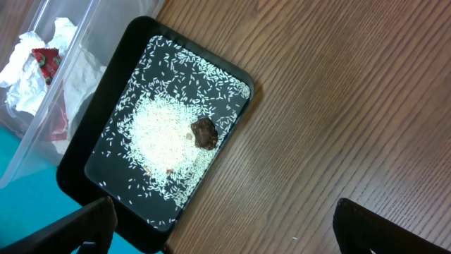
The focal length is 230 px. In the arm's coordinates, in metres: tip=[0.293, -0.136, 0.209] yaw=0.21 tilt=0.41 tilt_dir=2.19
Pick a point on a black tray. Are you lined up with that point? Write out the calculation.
Black tray: pixel (91, 168)
Where the gripper would land: (251, 144)
Gap right in the image ≈ -0.249 m
Gap up in the image ≈ -0.046 m
Image right, in the arm's axes = (cos(yaw), sin(yaw)) = (cos(0.21), sin(0.21)) = (0.978, 0.208)
Image up, in the arm's axes = (-sin(yaw), cos(yaw)) = (-0.208, 0.978)
Move = gap right · image right + gap up · image up = -0.249 · (0.978, 0.208) + (-0.046) · (-0.208, 0.978) = (-0.234, -0.097) m
Target = tip + move = (0.293, -0.136) + (-0.234, -0.097) = (0.059, -0.233) m
Distance to move = √((-0.234)² + (-0.097)²) = 0.253 m
Lined up (within 0.02 m)? 0.253 ≥ 0.02, so no
